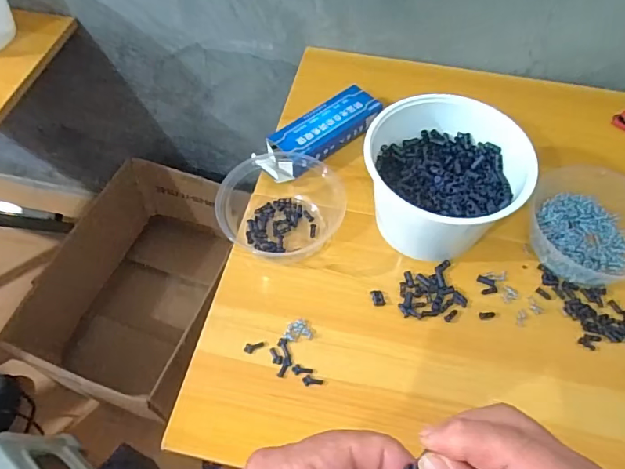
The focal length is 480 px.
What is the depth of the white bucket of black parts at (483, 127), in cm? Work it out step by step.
Edge pixels: (364, 163), (538, 163)
True span ≈ 18.9 cm
Apparent span = 538 − 364 = 174 px
Depth = focal length × true span ÷ apparent span = 480 × 18.9 ÷ 174 = 52.1 cm
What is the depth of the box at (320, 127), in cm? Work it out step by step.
Edge pixels: (262, 169), (373, 97)
True span ≈ 16.9 cm
Apparent span = √((373 − 262)² + (169 − 97)²) = 132 px
Depth = focal length × true span ÷ apparent span = 480 × 16.9 ÷ 132 = 61.5 cm
